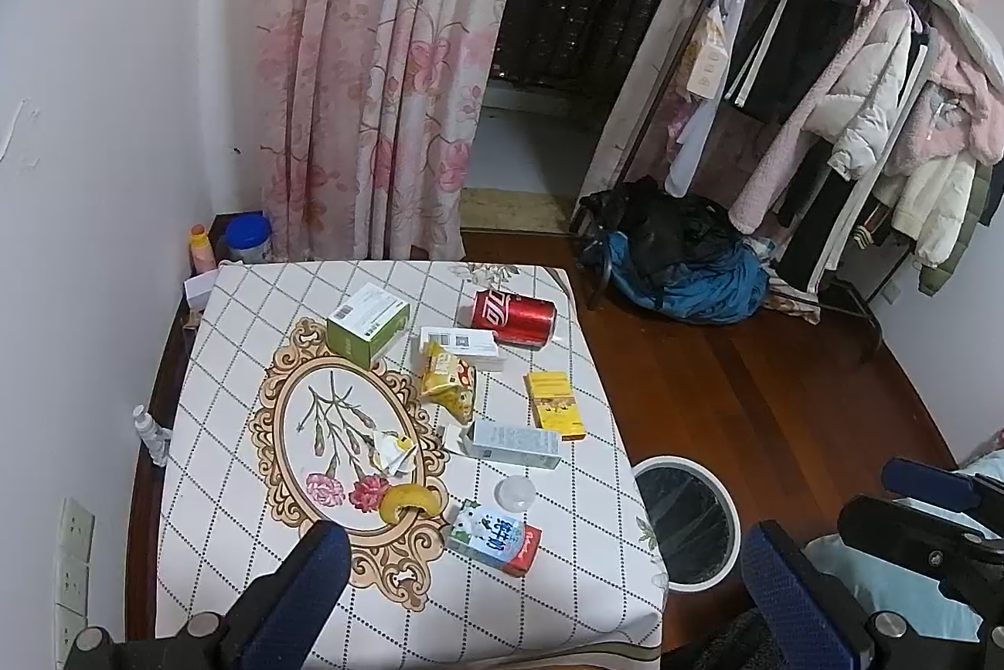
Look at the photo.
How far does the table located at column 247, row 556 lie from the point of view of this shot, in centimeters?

It's roughly 38 centimeters from the lens.

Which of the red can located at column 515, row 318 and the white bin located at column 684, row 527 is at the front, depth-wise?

That's the red can.

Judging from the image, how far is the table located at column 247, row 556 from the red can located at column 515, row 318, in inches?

My estimate is 17 inches.

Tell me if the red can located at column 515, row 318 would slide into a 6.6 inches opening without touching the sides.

yep

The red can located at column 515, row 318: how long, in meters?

Looks like 0.11 meters.

